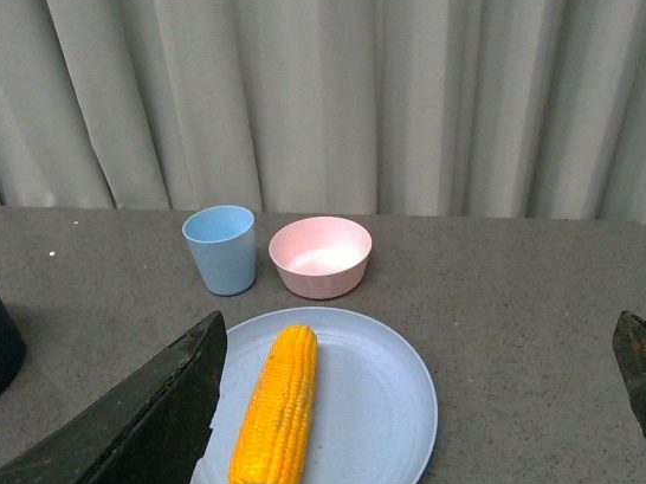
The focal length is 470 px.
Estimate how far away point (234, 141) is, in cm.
64.7
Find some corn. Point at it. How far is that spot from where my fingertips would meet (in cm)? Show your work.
Where the fingertips would meet: pixel (409, 323), depth ≈ 10.0 cm
Corn: pixel (270, 449), depth ≈ 32.3 cm
Ahead = object depth - fingertip depth = 32.3 - 10.0 = 22.3 cm
Right of the fingertips ≈ -7.8 cm
Down from the fingertips ≈ 13.7 cm
Total distance = sqrt(ahead^2 + right^2 + down^2) = sqrt(22.3^2 + (-7.8)^2 + 13.7^2) = 27.3 cm
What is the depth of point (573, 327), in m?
0.494
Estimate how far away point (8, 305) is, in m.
0.532
